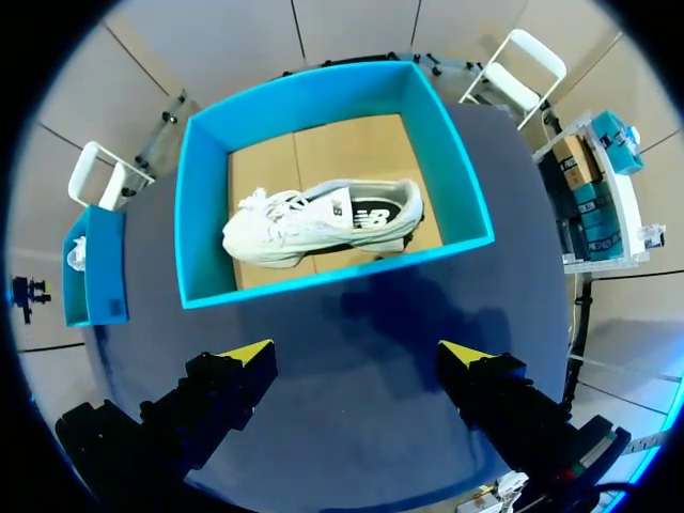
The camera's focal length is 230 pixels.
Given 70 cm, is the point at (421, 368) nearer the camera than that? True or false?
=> True.
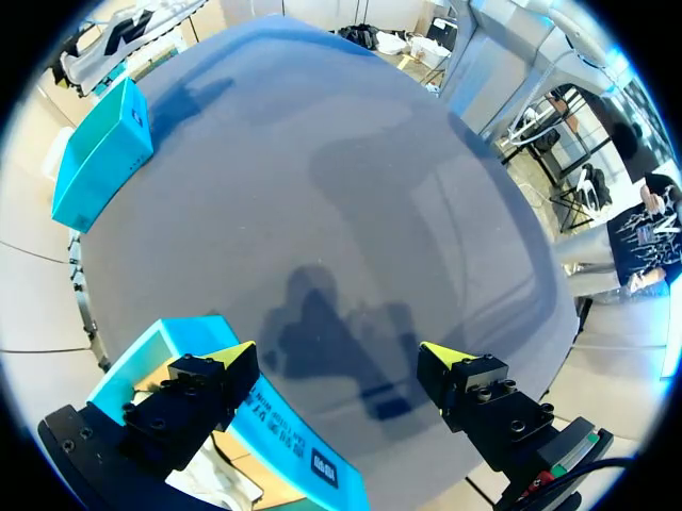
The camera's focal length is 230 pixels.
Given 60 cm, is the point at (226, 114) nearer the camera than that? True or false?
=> True.
